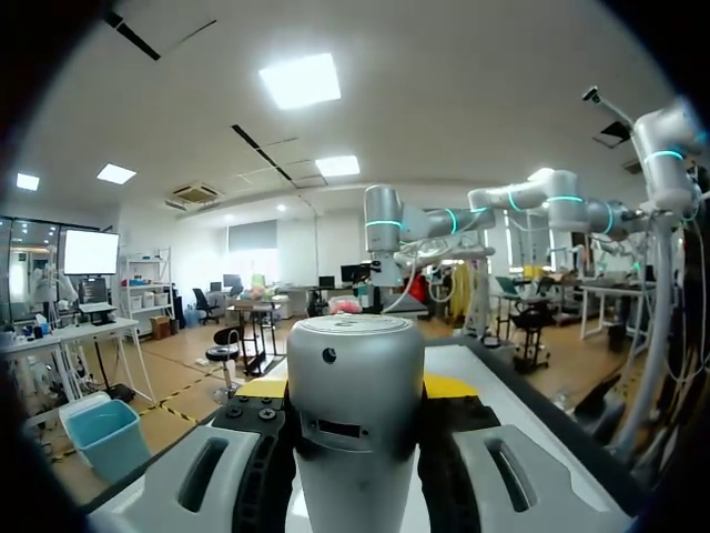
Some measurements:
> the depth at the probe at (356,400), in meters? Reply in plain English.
Depth: 0.07 meters.
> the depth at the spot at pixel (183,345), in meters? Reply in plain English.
Depth: 2.81 meters.
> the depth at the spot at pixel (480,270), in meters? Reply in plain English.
Depth: 2.19 meters.
